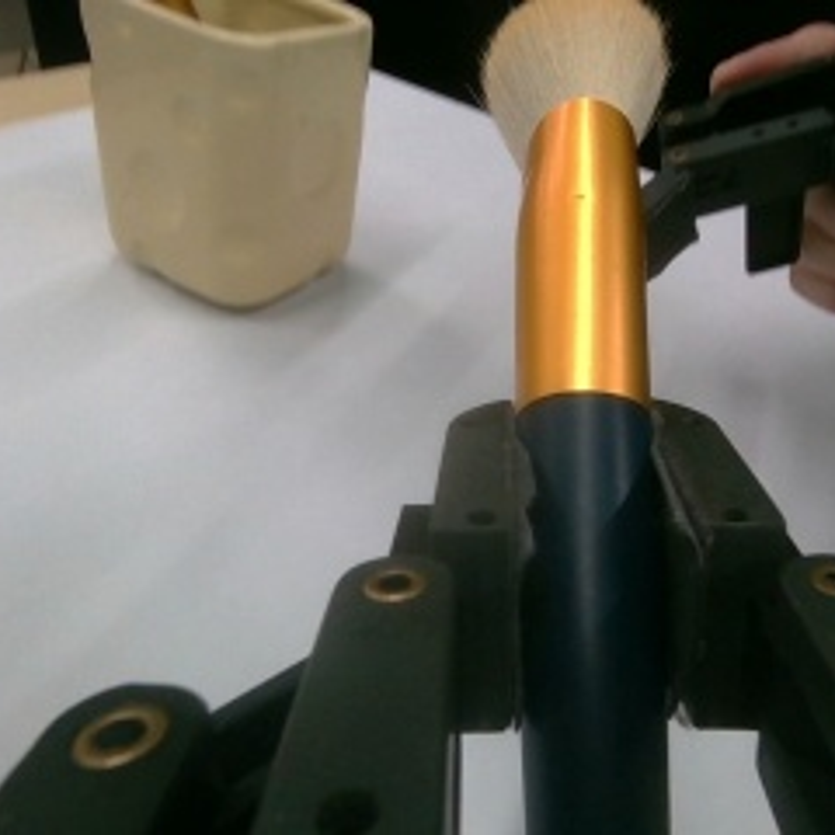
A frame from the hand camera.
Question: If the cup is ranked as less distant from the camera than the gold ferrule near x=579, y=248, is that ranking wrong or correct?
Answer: Wrong

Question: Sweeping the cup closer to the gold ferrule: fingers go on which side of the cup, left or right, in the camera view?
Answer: Left

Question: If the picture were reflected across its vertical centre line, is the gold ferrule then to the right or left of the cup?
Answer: Left

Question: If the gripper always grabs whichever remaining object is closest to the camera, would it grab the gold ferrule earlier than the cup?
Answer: Yes

